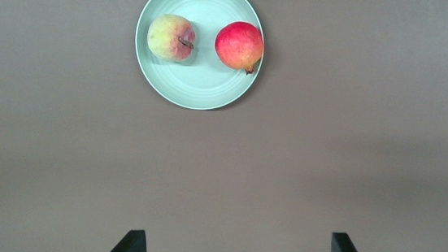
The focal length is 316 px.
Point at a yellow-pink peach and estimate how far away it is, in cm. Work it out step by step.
Location: (171, 37)
Endpoints: (148, 33), (192, 42)
Size in the image = √((192 − 148)² + (42 − 33)²) = 45 px
Actual size ≈ 7.5 cm
Distance from the camera = focal length × actual size / size in the image = 316 × 7.5 / 45 = 52.7 cm
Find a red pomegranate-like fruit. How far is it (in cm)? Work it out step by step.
Location: (239, 45)
Endpoints: (227, 66), (252, 24)
Size in the image = √((252 − 227)² + (66 − 24)²) = 49 px
Actual size ≈ 8.0 cm
Distance from the camera = focal length × actual size / size in the image = 316 × 8.0 / 49 = 51.6 cm
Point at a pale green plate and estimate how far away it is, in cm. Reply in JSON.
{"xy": [203, 89], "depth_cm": 59.1}
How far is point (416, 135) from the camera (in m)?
0.60
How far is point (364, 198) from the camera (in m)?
0.63
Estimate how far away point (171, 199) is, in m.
0.65
